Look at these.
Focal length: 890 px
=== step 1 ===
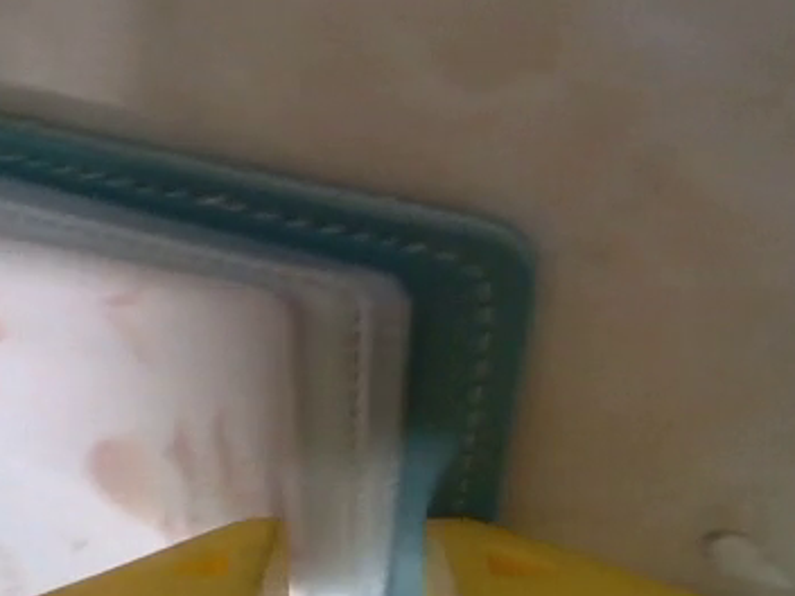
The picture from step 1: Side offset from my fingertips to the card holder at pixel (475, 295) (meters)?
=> right by 0.010 m
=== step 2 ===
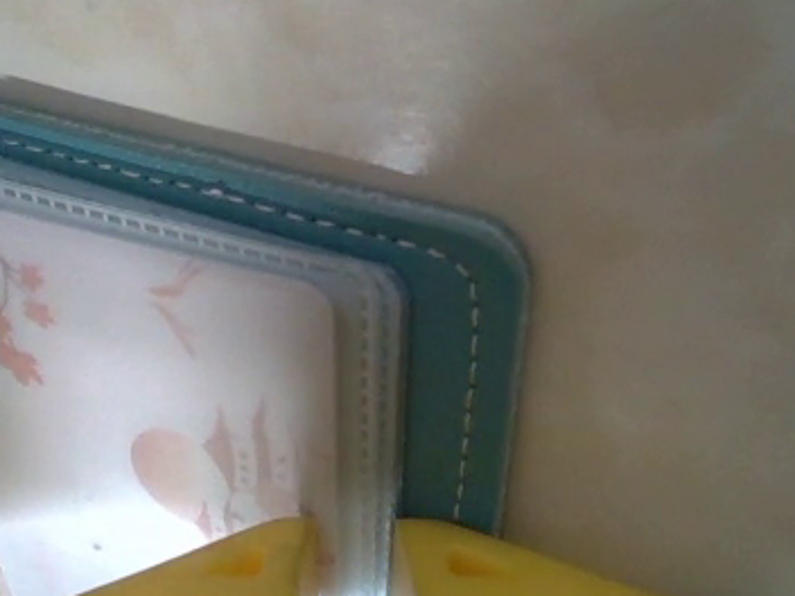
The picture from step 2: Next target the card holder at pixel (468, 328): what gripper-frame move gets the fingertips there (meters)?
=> right by 0.009 m, up by 0.031 m and back by 0.003 m
